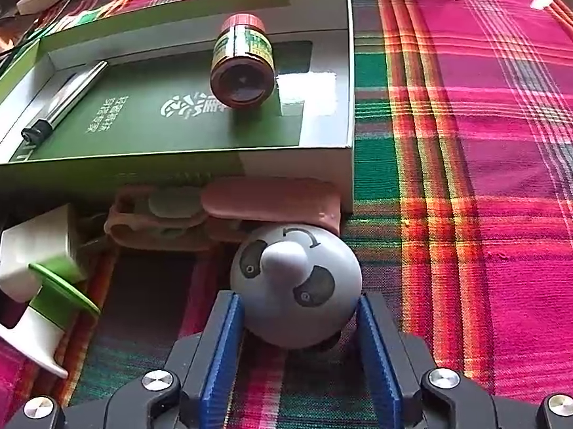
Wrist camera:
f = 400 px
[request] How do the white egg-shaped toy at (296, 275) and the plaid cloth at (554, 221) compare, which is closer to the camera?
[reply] the white egg-shaped toy
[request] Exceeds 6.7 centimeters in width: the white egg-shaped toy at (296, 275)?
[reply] nope
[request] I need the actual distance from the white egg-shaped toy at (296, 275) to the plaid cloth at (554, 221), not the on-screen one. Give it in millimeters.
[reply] 107 millimeters
